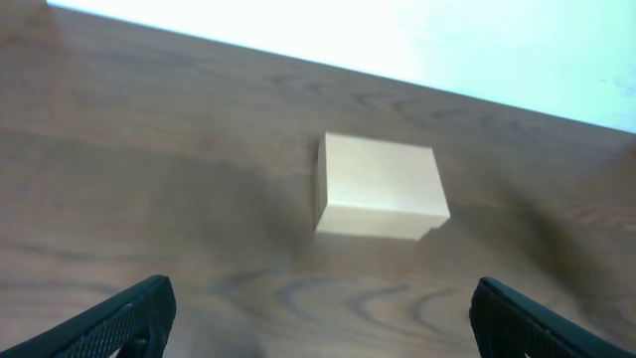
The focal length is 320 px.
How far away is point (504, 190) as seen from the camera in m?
0.698

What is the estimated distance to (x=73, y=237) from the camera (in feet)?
1.487

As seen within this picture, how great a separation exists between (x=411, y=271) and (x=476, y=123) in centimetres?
46.5

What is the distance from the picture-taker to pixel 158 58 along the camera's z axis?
27.26 inches

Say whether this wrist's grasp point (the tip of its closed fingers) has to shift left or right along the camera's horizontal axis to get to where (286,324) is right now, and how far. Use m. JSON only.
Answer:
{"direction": "left", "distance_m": 0.046}

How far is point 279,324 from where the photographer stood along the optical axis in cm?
45.1

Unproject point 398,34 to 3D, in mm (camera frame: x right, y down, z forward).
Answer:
(184, -340, 752)

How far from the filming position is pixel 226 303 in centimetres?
45.0

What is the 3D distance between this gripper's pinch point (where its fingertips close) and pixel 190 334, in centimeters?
40.4

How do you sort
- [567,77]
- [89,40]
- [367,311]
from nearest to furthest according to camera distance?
[367,311] → [89,40] → [567,77]

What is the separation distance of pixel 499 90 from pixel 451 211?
0.440 meters

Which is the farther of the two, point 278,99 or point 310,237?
point 278,99

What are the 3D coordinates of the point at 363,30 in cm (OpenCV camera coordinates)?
(9.9, -34.6, 74.6)

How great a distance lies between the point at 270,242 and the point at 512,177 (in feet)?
1.853

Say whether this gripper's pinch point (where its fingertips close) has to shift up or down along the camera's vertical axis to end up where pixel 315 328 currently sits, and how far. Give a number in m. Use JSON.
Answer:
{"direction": "down", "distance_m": 0.179}

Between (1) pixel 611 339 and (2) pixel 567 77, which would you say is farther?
(2) pixel 567 77

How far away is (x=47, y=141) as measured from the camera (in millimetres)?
527

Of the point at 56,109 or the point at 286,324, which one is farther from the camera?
the point at 56,109

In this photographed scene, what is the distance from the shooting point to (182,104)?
0.634 meters

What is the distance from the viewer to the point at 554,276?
0.600 m

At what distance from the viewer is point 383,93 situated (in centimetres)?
79.3

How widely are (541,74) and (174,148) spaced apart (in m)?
0.889

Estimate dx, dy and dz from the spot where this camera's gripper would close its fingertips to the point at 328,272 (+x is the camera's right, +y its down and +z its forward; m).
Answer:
(0.014, 0.113, 0.413)

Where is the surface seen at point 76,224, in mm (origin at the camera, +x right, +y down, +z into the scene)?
(-355, 65, 463)

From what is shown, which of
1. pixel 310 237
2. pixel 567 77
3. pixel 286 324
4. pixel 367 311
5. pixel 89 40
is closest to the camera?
pixel 286 324

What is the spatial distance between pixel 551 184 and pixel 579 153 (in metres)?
0.187

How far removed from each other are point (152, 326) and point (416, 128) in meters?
0.733
